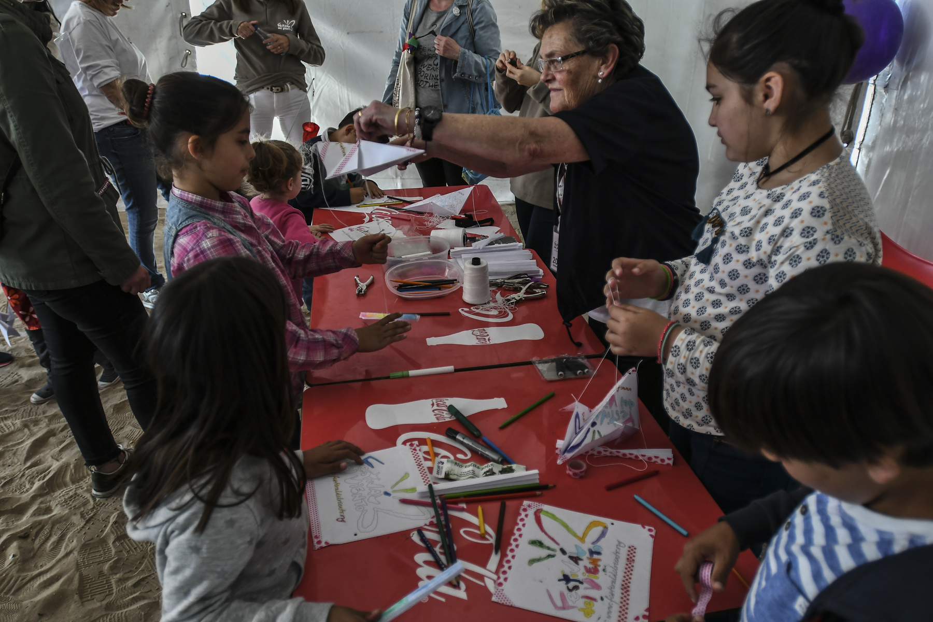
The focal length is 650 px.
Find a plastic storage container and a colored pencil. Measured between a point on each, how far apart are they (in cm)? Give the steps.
Plastic storage container: pixel (424, 273), depth ≈ 165.1 cm
Colored pencil: pixel (499, 491), depth ≈ 94.8 cm
Difference across the image ≈ 38.9 cm
Depth difference = 165.1 − 94.8 = 70.3 cm
Distance = √(difference across the image² + depth difference²) = √(38.9² + 70.3²) = 80.3 cm
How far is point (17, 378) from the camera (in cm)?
231.1
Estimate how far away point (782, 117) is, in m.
0.893
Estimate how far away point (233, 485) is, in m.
0.761
